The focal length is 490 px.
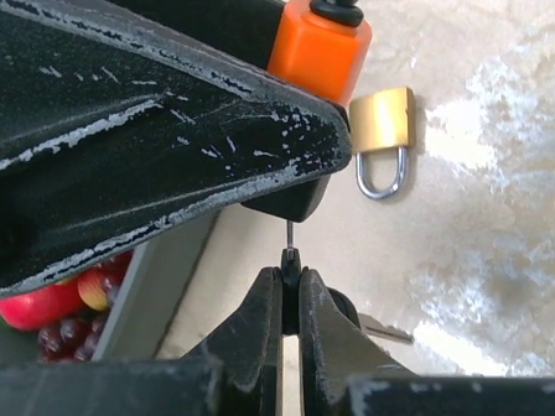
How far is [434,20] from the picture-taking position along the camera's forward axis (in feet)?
0.842

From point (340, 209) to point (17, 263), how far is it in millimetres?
202

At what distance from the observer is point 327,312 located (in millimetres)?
105

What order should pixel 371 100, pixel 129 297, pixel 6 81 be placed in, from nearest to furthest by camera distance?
pixel 6 81 < pixel 371 100 < pixel 129 297

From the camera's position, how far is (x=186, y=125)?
93mm

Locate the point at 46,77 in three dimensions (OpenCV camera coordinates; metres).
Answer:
(-0.040, -0.023, 0.087)

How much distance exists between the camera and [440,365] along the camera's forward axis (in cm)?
23.0

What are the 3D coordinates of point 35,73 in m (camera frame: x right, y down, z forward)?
(-0.042, -0.023, 0.087)

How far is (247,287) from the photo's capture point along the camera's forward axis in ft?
1.069

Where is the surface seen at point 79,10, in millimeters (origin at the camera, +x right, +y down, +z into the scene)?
(-31, -31, 79)

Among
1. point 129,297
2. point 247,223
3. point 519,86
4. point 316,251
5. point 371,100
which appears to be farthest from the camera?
point 247,223

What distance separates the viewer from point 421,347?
0.237 m

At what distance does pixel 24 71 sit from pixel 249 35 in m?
0.062

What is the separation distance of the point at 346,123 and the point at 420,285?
0.545 feet

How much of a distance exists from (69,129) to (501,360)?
201mm

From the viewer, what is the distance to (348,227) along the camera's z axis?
0.277 meters

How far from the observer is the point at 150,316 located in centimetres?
34.3

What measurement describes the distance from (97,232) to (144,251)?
205mm

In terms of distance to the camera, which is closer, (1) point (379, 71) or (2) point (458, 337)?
(2) point (458, 337)

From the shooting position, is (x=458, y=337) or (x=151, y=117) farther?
(x=458, y=337)

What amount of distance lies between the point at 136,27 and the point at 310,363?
0.062 meters

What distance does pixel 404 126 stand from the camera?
24.8 centimetres
